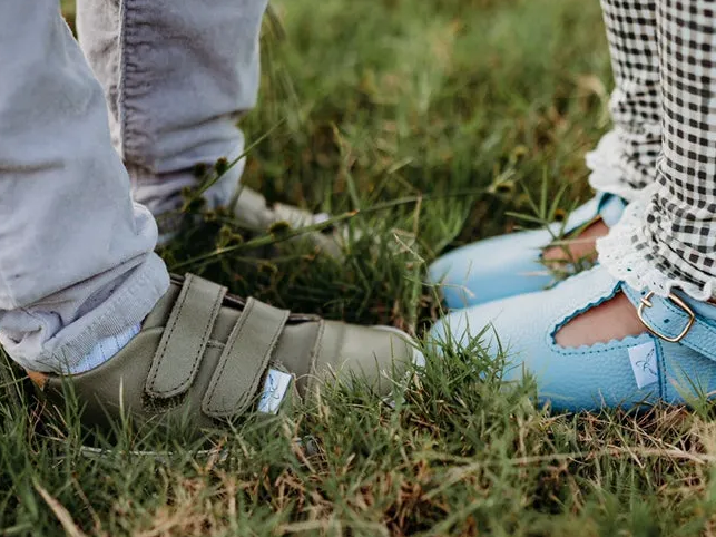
Along its longest axis, the army green leather shoe at 229,361 measures 6.4 in.
The image puts the ankle strap of blue shoe at 683,325 at a depth of 21.2 in.
The distance from the ankle strap of blue shoe at 683,325 to the light blue leather shoe at 638,361 is 1.0 in.
